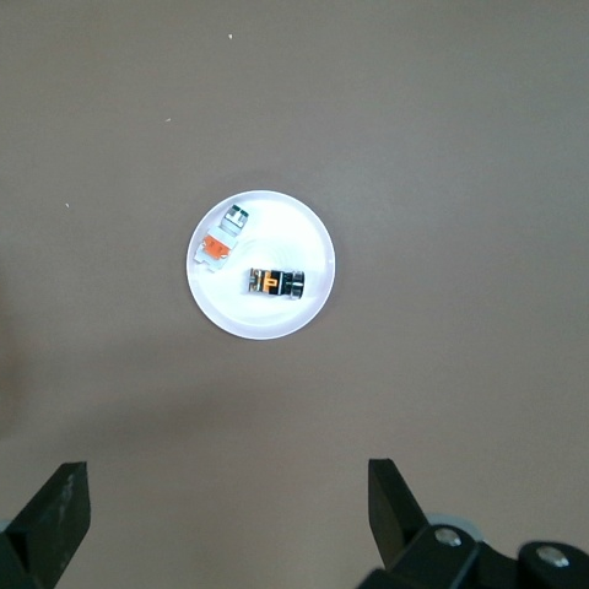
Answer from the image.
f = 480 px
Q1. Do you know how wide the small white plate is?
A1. 0.187 meters or so.

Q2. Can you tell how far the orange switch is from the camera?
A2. Estimated at 0.579 meters.

